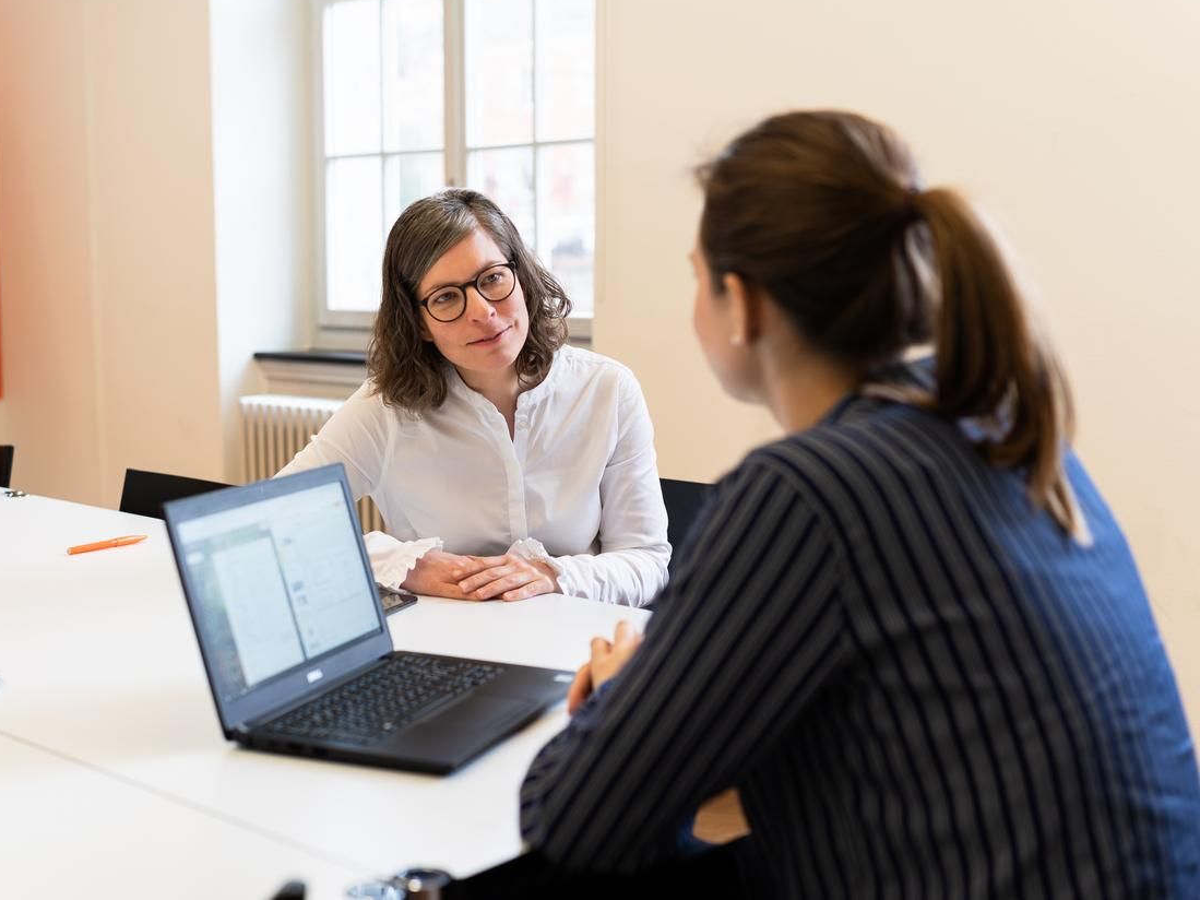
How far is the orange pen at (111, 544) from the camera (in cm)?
255.6
